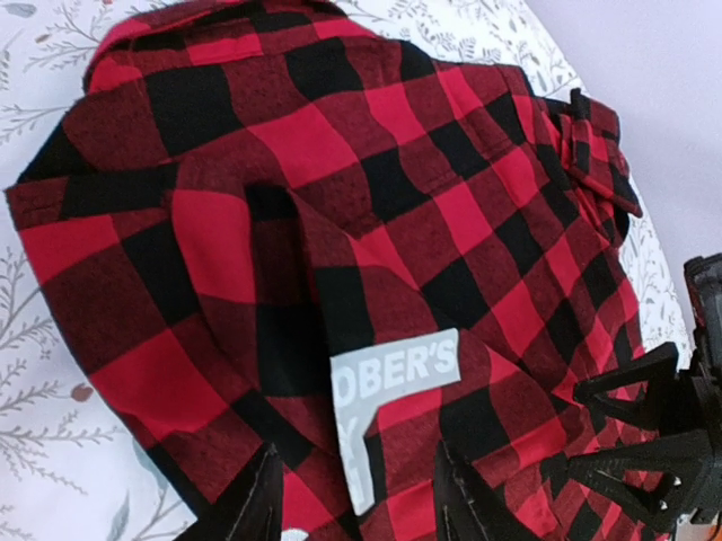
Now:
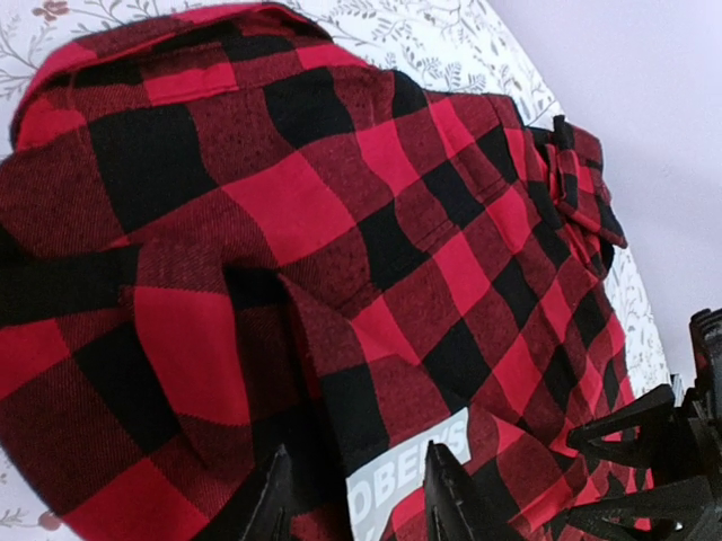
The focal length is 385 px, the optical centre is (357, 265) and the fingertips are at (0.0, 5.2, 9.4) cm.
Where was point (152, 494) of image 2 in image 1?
[170, 359]
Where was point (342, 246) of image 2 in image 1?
[345, 176]
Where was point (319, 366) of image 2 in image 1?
[314, 259]
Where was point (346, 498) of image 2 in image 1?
[330, 377]
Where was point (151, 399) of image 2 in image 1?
[179, 281]
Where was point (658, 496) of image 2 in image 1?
[655, 448]
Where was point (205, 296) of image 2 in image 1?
[229, 201]
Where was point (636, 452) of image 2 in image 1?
[643, 412]
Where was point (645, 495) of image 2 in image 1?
[643, 446]
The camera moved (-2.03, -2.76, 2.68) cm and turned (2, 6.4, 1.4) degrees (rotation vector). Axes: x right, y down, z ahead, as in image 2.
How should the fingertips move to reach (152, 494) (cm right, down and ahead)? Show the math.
Same point in image 1: (170, 359)
Lens distortion: too large to triangulate
Depth by eye: about 8.9 cm
Right of the camera: about -6.1 cm
Down from the camera: about 6.8 cm
Offset = (right, down, depth) - fingertips = (-6.1, 6.8, 8.9) - (0.0, 5.2, 9.4) = (-6.1, 1.6, -0.5) cm
Is that point where the fingertips would close? no
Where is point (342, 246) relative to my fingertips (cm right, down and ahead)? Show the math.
Same point in image 1: (345, 176)
Lens distortion: small
Without the rotation = (345, 176) rotated by (-2, -6.4, -1.4) degrees = (300, 190)
Parallax in y = 190 - 246 = -56 px
Pixels from centre = 190 - 265 = -75 px
Depth = (focal length * move down - pixels from centre * move ahead) / parallax = (385 * (-2.76) - (-75) * 2.68) / (-56) = (-1062.6 - (-201)) / (-56) = -861.6 / (-56) = 15.4 cm
Right of the camera = (x - centre x) * depth / focal length = (342 - 357) * 15.4 / 385 = -0.6 cm
Down from the camera = (y - centre y) * depth / focal length = (246 - 265) * 15.4 / 385 = -0.8 cm
Offset = (right, down, depth) - fingertips = (-0.6, -0.8, 15.4) - (0.0, 5.2, 9.4) = (-0.6, -6.0, 6.0) cm
Is that point where the fingertips would close? no
